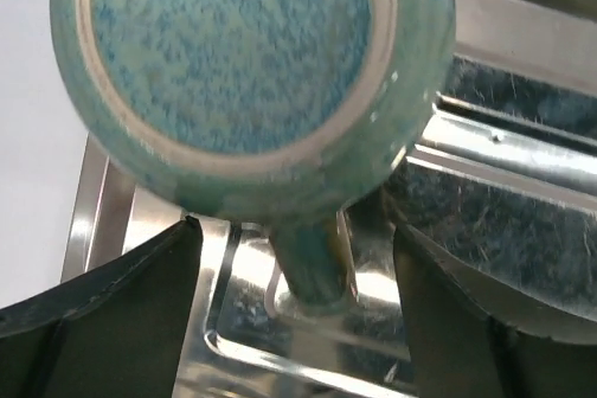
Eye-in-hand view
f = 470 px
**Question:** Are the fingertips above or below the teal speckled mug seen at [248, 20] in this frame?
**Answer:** Below.

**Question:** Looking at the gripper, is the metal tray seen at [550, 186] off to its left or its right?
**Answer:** Right.

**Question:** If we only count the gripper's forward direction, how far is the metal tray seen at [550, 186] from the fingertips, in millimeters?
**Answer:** ~35 mm.

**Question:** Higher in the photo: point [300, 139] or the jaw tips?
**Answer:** Point [300, 139].

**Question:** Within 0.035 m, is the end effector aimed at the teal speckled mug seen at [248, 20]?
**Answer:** No.

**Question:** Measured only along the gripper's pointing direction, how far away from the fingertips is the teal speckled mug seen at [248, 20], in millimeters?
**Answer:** ~11 mm.

